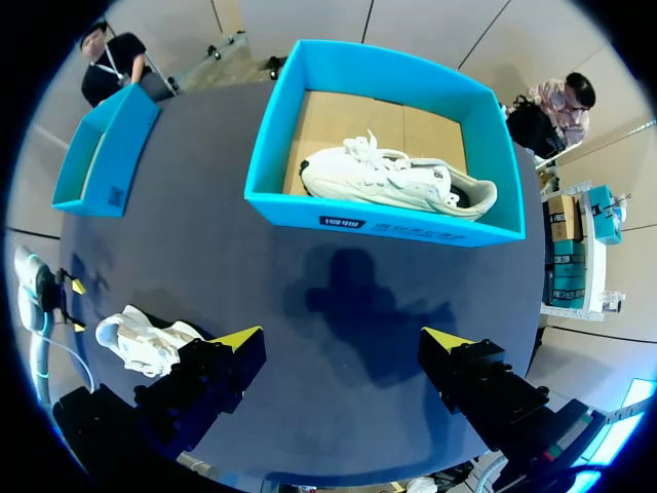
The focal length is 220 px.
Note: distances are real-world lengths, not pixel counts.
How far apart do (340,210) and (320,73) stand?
30.9cm

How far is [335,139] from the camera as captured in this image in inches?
13.90

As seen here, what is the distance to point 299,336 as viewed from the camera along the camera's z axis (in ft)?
1.083

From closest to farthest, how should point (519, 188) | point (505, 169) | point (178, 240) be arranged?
point (519, 188) → point (505, 169) → point (178, 240)

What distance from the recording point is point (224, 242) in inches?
12.87

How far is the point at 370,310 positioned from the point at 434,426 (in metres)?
0.344

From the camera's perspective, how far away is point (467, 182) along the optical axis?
0.282 m

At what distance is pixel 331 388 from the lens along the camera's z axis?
0.328 m

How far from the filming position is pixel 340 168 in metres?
0.278

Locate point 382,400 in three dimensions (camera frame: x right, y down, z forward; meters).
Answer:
(0.074, 0.278, 0.335)

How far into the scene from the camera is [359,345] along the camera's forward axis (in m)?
0.339

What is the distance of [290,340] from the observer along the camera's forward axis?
1.076 feet

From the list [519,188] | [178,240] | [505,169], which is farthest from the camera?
[178,240]

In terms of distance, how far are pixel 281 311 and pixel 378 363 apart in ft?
0.616

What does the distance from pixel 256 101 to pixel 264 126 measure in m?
0.246

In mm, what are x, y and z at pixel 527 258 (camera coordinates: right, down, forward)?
(454, 14, 390)

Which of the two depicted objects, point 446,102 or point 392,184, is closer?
point 392,184

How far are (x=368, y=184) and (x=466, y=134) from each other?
31.2cm

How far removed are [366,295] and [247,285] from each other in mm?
196

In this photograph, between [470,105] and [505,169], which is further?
[470,105]

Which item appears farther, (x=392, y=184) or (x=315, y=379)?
(x=315, y=379)

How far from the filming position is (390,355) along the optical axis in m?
0.342

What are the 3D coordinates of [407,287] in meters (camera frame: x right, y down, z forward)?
(0.109, 0.058, 0.353)
